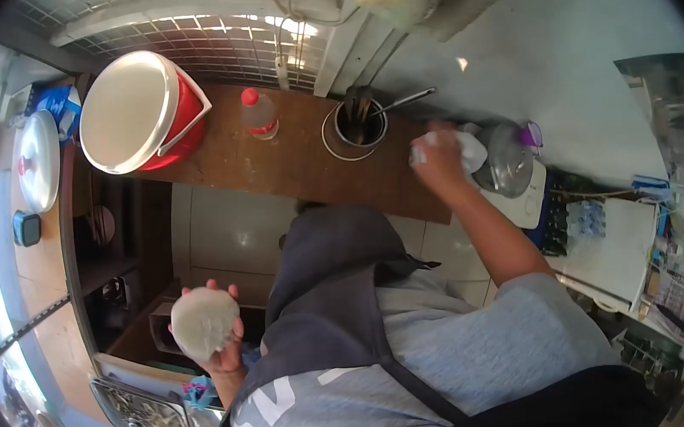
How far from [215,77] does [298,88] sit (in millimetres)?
270

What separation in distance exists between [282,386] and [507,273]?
30.0 centimetres

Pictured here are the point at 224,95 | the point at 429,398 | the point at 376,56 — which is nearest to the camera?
the point at 429,398

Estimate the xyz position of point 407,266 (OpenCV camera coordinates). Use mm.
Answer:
(80, 64, 306)

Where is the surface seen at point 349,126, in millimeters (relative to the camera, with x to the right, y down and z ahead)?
(22, -240, 696)

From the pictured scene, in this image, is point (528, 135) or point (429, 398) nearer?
point (429, 398)

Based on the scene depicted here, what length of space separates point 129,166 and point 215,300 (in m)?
0.317

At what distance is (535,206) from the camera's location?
98.3 cm

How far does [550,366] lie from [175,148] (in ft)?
2.863

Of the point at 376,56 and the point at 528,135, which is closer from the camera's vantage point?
the point at 376,56

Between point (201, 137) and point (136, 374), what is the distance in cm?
71.3

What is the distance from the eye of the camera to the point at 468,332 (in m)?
0.135

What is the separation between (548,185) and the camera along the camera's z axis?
1069 millimetres

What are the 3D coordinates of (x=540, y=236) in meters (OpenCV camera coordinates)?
(1.035, 0.098, 1.075)

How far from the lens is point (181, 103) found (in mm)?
475

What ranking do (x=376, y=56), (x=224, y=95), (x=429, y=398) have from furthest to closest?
(x=224, y=95) → (x=376, y=56) → (x=429, y=398)

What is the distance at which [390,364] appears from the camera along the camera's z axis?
5.43 inches

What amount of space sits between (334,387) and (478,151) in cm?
57.3

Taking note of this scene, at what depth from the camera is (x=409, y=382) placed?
12.5 cm

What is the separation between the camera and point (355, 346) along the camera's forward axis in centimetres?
15.6

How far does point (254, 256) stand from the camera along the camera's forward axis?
1176mm

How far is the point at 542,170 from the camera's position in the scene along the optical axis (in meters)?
0.988

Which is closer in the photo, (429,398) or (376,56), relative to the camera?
(429,398)
